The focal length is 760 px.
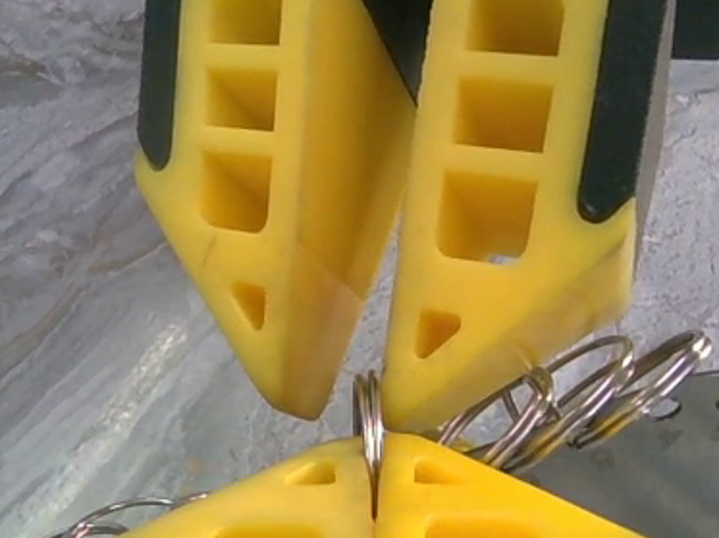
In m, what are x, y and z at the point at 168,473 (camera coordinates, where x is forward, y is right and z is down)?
(0.215, -0.053, 0.056)

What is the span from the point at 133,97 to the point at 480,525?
0.992 feet

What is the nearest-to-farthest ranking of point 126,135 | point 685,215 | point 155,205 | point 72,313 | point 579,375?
1. point 155,205
2. point 579,375
3. point 72,313
4. point 685,215
5. point 126,135

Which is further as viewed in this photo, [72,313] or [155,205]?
[72,313]

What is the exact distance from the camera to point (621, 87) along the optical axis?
3.09 inches

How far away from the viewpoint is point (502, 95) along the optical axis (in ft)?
0.280

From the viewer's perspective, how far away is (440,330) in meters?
0.091

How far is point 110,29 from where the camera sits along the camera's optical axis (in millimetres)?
375

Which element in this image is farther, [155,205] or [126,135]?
[126,135]

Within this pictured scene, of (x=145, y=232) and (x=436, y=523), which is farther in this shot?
(x=145, y=232)

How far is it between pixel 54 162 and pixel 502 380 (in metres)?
0.262

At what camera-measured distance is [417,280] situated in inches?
3.48

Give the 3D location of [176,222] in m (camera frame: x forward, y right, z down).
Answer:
(0.100, -0.024, -0.006)

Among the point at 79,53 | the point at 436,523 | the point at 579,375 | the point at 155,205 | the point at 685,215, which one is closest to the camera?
the point at 436,523

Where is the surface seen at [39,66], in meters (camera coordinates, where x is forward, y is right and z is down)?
(0.354, -0.154, -0.097)

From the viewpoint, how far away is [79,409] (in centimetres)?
22.9

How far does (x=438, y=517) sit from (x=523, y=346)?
0.024m

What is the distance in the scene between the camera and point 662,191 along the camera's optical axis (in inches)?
11.22

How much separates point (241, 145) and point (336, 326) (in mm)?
30

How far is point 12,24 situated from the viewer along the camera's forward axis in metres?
0.382

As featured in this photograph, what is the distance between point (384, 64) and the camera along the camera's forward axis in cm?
11.8

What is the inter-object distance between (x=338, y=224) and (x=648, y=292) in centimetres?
17.7

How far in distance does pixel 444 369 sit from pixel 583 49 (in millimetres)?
39
